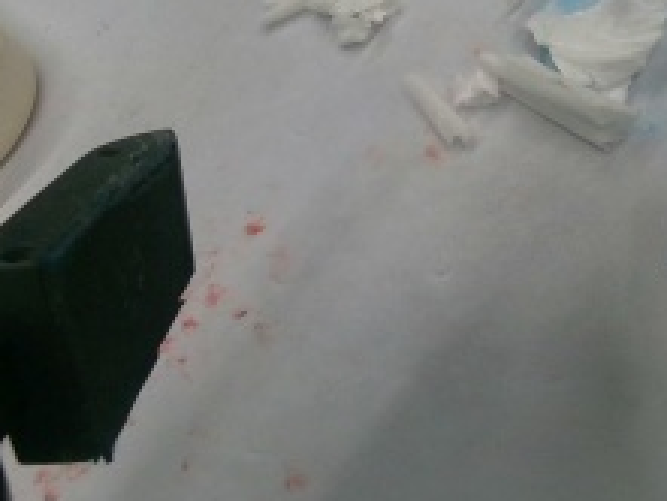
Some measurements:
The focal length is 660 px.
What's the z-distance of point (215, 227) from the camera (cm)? 16.3 cm
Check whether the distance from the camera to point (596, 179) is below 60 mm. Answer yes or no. no
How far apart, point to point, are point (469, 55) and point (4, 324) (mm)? 121 mm
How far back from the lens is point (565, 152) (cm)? 13.5 cm
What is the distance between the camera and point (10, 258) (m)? 0.073 m
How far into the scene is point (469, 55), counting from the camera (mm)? 156 mm
